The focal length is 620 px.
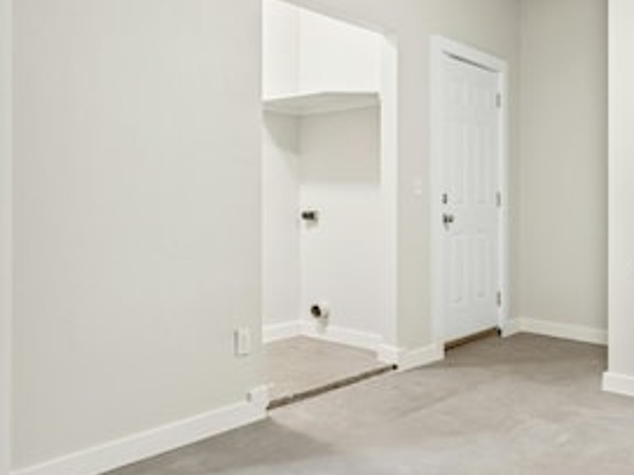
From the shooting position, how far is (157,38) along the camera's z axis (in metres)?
2.63

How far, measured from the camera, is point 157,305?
2.70 m

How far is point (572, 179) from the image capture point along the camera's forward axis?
5.24 metres

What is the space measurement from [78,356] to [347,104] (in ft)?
10.0

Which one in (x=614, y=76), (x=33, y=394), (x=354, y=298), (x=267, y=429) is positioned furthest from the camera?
(x=354, y=298)

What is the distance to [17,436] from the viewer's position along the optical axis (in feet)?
7.31

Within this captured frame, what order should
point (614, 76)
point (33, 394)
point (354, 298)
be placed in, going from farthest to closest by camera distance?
1. point (354, 298)
2. point (614, 76)
3. point (33, 394)

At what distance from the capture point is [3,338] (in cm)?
216

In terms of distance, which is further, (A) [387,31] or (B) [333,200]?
(B) [333,200]

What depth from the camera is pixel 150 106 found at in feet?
8.60

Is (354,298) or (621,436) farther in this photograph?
(354,298)

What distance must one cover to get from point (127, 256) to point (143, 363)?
48 cm

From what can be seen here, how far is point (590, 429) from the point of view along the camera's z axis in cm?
316

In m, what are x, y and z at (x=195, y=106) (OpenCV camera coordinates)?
(-0.58, -0.61, 2.81)

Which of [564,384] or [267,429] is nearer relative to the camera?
[267,429]

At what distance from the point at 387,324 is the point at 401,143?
1.21 m

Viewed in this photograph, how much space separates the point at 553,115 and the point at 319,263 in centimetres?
234

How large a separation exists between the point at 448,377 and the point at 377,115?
2.01 m

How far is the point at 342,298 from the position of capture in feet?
16.1

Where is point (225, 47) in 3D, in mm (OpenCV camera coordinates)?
(-453, -923, 2931)

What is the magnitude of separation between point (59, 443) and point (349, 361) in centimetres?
228

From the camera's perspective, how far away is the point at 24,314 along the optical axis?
2.24m

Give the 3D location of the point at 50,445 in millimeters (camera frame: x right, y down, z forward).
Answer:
(-1033, 797, 2324)
